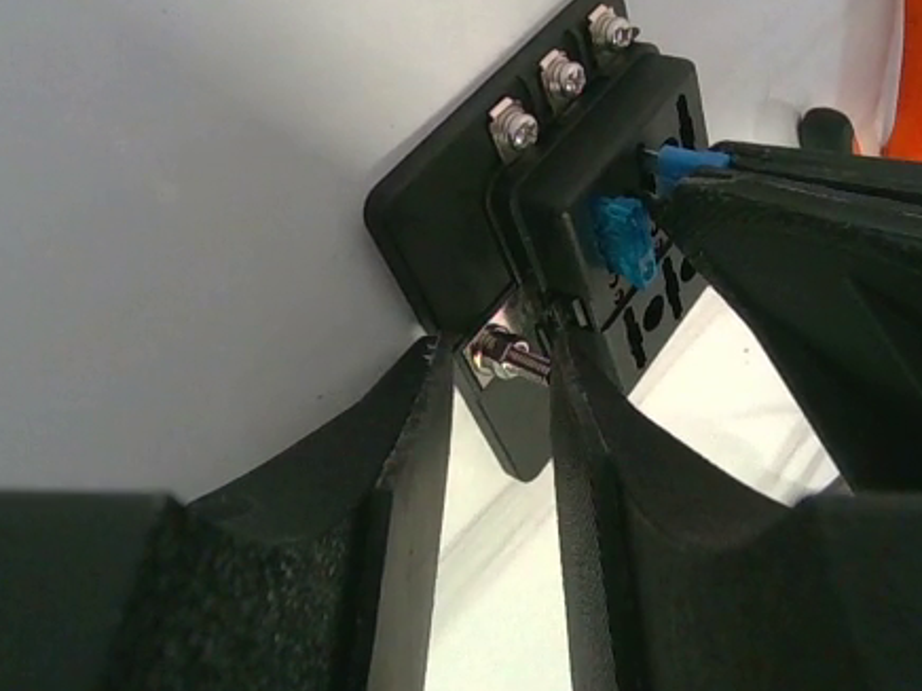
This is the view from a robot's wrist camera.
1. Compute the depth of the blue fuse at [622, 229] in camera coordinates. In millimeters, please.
145 mm
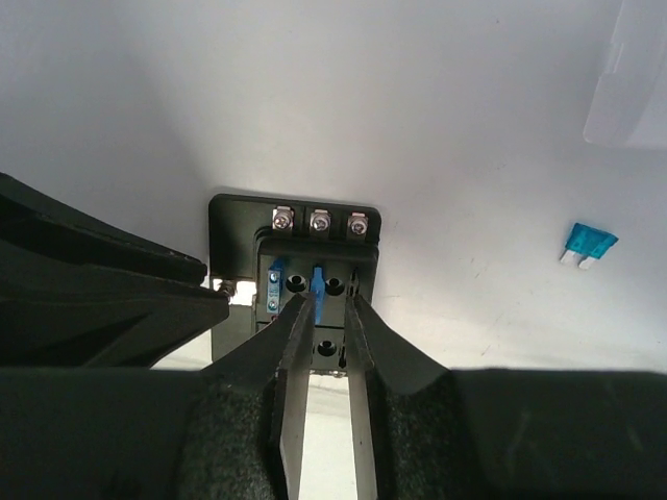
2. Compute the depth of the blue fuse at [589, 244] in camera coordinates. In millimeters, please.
178 mm
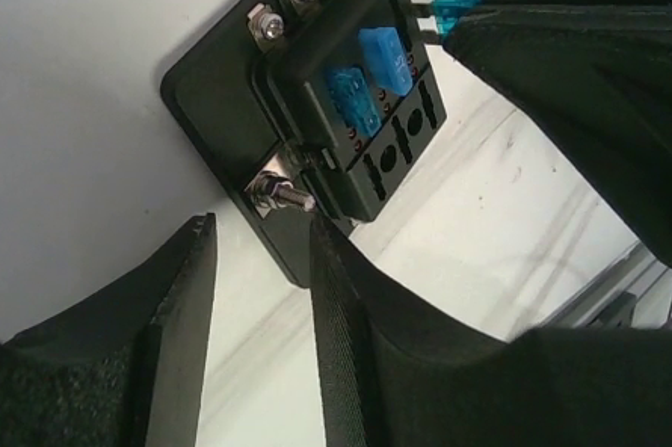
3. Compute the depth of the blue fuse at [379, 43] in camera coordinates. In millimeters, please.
144 mm
